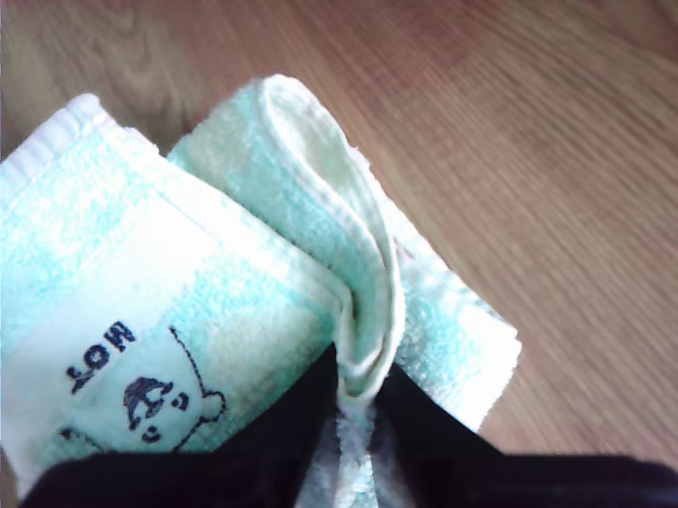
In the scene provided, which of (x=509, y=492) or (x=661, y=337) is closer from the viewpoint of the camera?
(x=509, y=492)

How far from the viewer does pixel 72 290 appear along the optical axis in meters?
0.125

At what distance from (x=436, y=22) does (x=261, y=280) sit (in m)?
0.125

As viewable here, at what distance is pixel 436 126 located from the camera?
0.556 ft

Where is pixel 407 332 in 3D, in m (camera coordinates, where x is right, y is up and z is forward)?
(0.015, -0.019, 0.120)

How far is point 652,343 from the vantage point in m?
0.137

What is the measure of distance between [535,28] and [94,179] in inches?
6.23

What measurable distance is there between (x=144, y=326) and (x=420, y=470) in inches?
3.35

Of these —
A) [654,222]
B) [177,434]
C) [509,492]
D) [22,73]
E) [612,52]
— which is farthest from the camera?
[22,73]

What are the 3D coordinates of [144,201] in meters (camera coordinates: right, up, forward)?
(-0.053, 0.014, 0.126)

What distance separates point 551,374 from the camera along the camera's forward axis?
13.8 centimetres

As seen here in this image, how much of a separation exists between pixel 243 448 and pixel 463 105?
13.8cm

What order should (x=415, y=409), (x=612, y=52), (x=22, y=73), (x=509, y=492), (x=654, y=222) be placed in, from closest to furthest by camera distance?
(x=509, y=492)
(x=415, y=409)
(x=654, y=222)
(x=612, y=52)
(x=22, y=73)

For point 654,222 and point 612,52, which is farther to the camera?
point 612,52

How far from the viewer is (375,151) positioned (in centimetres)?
16.9

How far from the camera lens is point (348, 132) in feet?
0.567

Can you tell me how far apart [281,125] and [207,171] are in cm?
2.5

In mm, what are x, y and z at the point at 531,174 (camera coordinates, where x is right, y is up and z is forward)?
(61, 27, 159)

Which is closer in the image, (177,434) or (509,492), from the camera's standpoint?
(509,492)

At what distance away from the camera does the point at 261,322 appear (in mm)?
127

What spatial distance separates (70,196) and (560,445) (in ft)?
0.476

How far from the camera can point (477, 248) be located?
153mm

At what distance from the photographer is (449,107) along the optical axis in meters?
0.171
